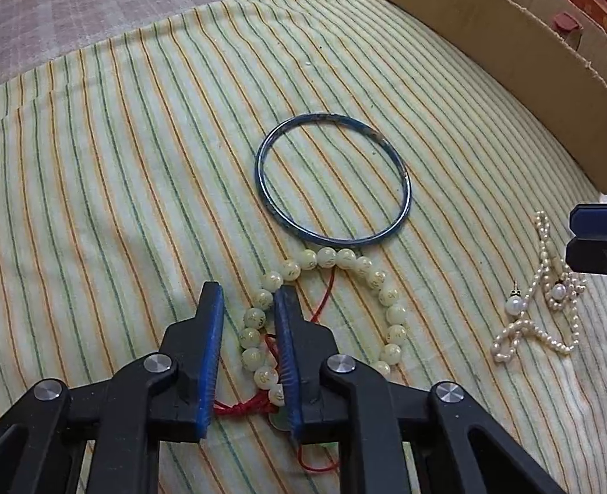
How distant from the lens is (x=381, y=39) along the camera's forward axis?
0.667 feet

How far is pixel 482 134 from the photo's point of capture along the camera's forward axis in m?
0.18

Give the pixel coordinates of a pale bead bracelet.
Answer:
[383, 291]

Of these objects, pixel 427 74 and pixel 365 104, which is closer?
pixel 365 104

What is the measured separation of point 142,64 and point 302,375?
16.9 centimetres

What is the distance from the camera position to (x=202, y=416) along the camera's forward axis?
0.07 meters

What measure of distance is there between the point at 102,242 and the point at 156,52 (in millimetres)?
113

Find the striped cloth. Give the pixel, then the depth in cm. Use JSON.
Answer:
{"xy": [70, 186], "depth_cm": 12.4}

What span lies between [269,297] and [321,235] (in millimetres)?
31

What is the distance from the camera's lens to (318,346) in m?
0.09

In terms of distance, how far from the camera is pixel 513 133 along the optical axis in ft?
0.63

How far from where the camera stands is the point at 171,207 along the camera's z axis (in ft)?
0.43

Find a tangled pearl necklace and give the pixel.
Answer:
[542, 226]

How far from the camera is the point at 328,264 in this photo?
13.4cm

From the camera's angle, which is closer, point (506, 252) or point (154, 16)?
point (506, 252)

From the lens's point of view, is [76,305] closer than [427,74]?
Yes

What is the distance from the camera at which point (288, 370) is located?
84 millimetres

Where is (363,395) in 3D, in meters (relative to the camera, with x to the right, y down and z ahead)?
(0.014, 0.032, 0.073)

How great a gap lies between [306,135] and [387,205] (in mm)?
48

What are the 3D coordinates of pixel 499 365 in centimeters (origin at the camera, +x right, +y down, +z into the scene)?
(8.6, 5.3, 13.4)

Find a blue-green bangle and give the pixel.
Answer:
(330, 121)

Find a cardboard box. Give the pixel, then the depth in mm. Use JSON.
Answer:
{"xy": [506, 58], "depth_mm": 193}
